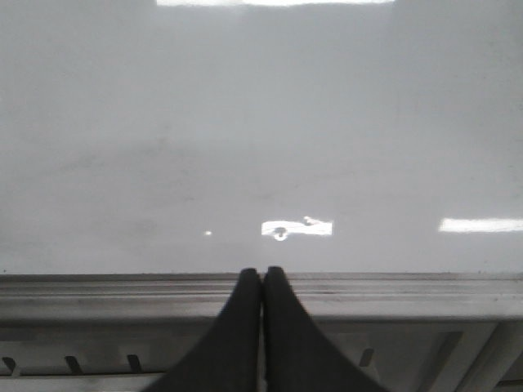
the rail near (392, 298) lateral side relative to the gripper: Right.
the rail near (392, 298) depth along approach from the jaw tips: 49 mm.
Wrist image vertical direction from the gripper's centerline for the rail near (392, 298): Down.
